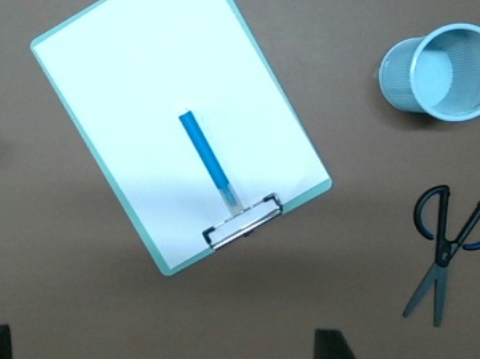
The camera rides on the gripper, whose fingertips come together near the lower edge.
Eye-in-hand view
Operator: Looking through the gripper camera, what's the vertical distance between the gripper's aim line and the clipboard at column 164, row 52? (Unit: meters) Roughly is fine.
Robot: 0.13 m up
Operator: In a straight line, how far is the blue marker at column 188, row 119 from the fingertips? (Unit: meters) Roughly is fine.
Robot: ~0.42 m
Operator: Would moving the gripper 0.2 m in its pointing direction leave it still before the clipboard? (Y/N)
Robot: Y
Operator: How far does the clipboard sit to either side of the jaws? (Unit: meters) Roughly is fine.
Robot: 0.03 m left
